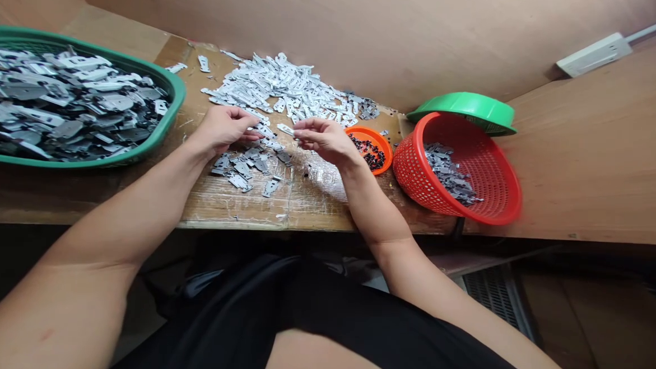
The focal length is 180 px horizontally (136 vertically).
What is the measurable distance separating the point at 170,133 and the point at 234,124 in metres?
0.16

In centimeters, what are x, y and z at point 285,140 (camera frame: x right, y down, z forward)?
(-10.6, -14.4, 43.3)

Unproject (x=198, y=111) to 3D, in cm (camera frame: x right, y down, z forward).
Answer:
(-27.9, -20.9, 36.0)

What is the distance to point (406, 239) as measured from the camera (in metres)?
0.37

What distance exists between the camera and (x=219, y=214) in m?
0.33

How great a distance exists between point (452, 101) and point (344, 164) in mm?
430

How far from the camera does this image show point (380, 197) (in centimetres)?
36.6

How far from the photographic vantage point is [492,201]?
1.941ft

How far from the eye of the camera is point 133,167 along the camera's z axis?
0.28 metres

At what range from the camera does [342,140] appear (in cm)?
32.6

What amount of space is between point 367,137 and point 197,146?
0.43 metres

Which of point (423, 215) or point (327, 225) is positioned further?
point (423, 215)

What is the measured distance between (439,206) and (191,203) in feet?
1.82

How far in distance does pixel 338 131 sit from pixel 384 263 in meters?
0.33

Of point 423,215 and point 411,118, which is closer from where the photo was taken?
point 423,215

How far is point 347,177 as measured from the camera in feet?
1.20

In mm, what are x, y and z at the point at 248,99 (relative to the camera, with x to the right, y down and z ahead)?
(-190, -271, 411)

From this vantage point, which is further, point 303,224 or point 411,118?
point 411,118

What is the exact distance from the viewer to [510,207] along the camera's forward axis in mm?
541

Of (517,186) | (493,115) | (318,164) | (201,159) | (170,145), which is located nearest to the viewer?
(201,159)

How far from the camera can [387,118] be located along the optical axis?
0.65m

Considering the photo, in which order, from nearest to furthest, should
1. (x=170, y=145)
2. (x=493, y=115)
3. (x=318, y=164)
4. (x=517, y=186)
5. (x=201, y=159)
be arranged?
1. (x=201, y=159)
2. (x=170, y=145)
3. (x=318, y=164)
4. (x=493, y=115)
5. (x=517, y=186)

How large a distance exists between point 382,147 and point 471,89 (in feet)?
1.21
